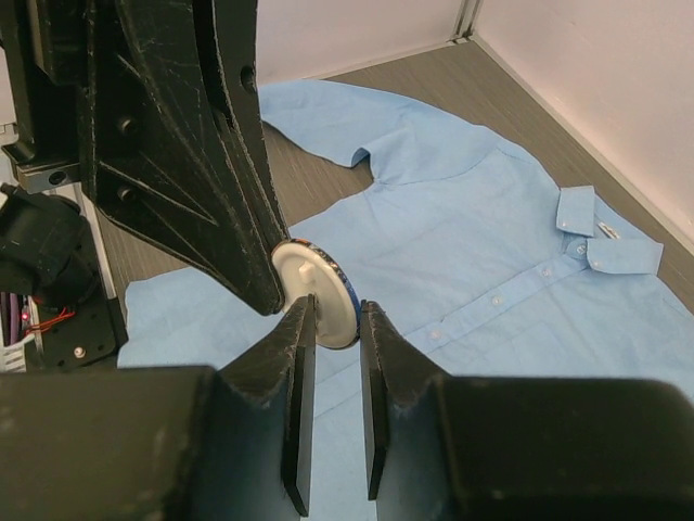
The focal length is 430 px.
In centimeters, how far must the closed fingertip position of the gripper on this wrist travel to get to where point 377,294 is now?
36.3

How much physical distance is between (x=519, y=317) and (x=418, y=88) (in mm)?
421

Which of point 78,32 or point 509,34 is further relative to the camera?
point 509,34

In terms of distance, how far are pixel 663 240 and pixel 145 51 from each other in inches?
26.79

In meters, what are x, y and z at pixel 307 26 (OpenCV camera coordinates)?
(-0.068, -0.384, 0.694)

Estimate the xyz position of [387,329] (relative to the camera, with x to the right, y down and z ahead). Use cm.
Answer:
(1.0, 1.8, 11.3)

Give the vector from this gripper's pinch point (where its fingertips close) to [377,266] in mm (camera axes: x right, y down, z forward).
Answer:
(39, -10, 380)

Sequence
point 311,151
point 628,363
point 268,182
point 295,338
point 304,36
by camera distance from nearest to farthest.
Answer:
point 295,338 → point 268,182 → point 628,363 → point 311,151 → point 304,36

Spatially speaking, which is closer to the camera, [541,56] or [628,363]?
[628,363]

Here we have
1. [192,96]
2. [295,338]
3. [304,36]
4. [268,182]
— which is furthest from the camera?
[304,36]

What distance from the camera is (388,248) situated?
0.545 meters

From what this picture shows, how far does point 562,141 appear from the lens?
0.671m

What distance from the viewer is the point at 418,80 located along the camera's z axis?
0.722 meters

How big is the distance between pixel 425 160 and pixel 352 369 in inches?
12.76

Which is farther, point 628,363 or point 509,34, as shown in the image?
point 509,34

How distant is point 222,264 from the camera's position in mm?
161

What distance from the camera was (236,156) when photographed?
0.149 metres

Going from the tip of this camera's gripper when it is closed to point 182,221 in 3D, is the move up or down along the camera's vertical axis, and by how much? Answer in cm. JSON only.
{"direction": "up", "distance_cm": 3.3}

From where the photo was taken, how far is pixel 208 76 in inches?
5.59

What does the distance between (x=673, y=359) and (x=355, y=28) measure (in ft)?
2.241

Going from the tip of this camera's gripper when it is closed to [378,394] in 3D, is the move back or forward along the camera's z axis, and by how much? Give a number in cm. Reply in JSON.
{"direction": "back", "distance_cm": 8.1}

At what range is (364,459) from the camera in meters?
0.418

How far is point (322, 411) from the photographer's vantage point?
43.9 cm

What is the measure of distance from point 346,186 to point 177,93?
18.64 inches

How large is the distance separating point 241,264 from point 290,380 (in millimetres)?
82

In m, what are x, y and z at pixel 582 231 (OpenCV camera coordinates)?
(0.306, -0.037, 0.550)

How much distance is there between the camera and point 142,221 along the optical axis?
0.165 m
